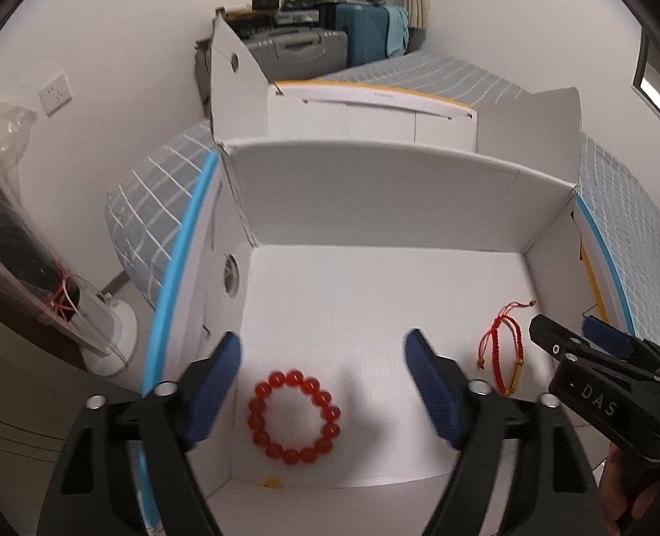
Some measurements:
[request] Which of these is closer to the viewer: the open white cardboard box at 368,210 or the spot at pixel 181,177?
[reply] open white cardboard box at 368,210
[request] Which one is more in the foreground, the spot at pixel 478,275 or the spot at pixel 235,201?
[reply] spot at pixel 235,201
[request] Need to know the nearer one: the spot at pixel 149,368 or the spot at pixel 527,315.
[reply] spot at pixel 149,368
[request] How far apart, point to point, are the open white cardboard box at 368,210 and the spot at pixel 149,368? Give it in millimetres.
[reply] 193
